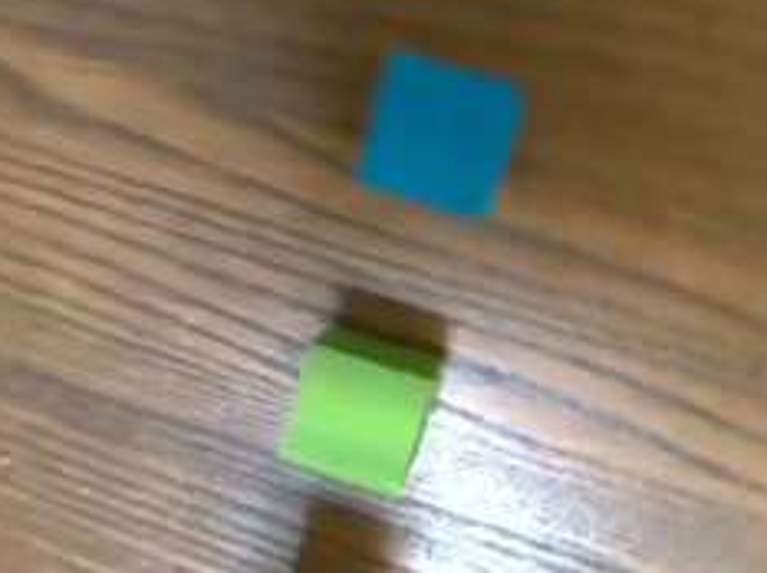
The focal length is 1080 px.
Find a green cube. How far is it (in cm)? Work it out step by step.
Location: (370, 377)
Edges: (302, 388), (423, 429)
Apparent size = √((423 - 302)² + (429 - 388)²) = 128 px
True size ≈ 2.5 cm
Depth = focal length · true size / apparent size = 1080 · 2.5 / 128 = 21.1 cm
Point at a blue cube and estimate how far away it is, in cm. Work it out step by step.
Location: (442, 126)
Edges: (421, 203), (460, 67)
Apparent size = √((460 - 421)² + (203 - 67)²) = 141 px
True size ≈ 2.7 cm
Depth = focal length · true size / apparent size = 1080 · 2.7 / 141 = 20.7 cm
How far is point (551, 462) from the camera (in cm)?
23.6
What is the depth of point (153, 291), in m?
0.248
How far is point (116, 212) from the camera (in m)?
0.247
